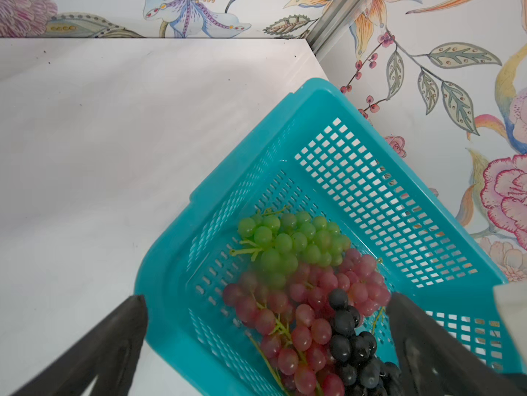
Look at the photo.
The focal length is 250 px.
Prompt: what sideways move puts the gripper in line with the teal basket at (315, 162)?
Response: 5.9 cm right

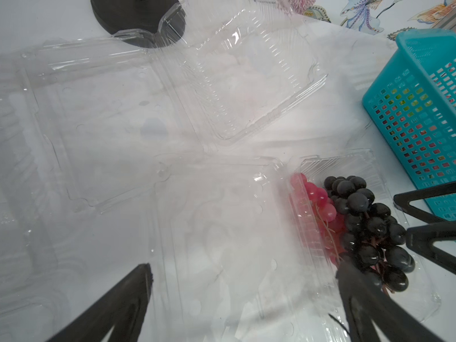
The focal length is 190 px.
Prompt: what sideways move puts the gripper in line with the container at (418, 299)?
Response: 22.7 cm right

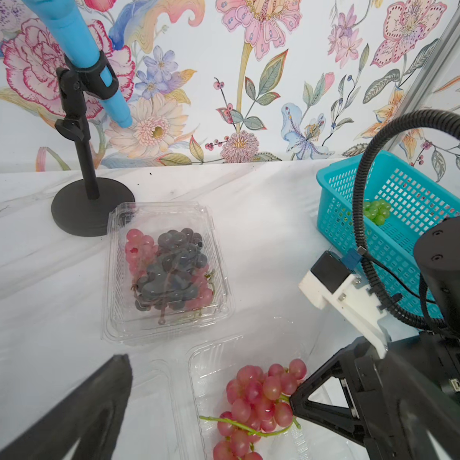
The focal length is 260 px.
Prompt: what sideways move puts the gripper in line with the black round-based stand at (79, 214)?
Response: 25.3 cm left

